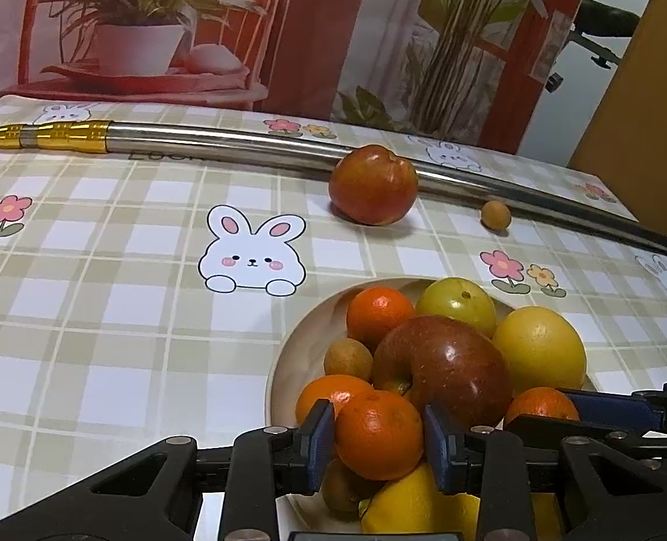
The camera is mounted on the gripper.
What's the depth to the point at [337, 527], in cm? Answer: 15.3 centimetres.
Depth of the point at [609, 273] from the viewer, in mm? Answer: 389 millimetres.
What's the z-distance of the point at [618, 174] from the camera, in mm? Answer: 609 millimetres.
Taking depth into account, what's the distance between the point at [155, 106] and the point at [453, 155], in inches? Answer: 14.3 inches.
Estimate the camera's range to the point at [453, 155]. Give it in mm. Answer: 515 millimetres.
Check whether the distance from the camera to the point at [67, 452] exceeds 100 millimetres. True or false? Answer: True.
